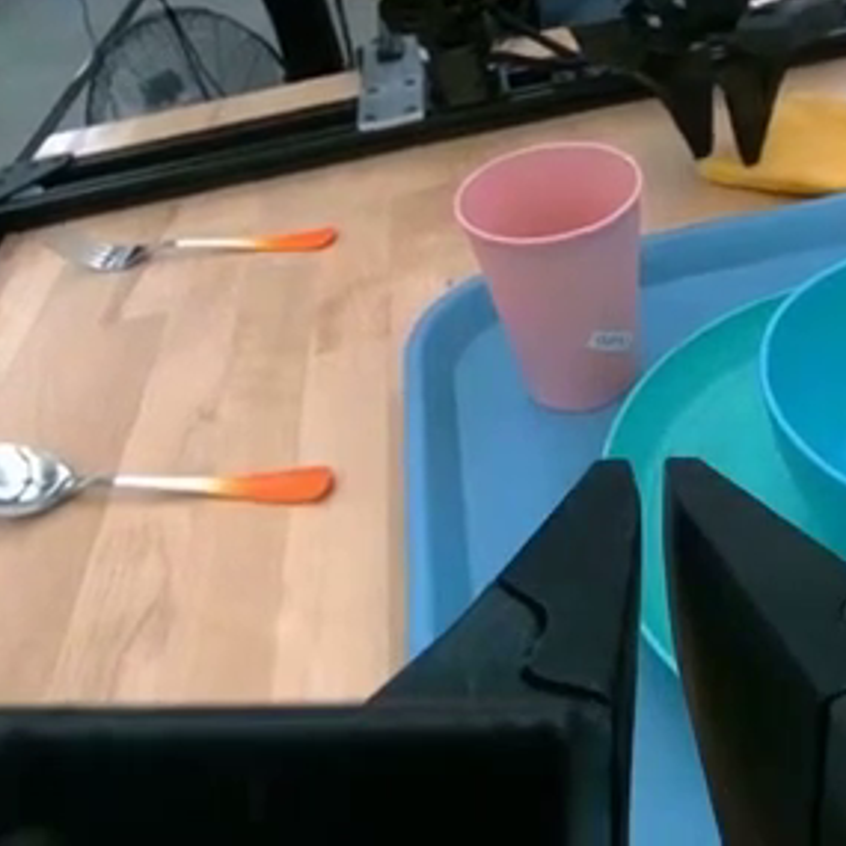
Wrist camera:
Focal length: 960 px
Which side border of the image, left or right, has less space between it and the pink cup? right
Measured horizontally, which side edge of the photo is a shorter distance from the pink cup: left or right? right
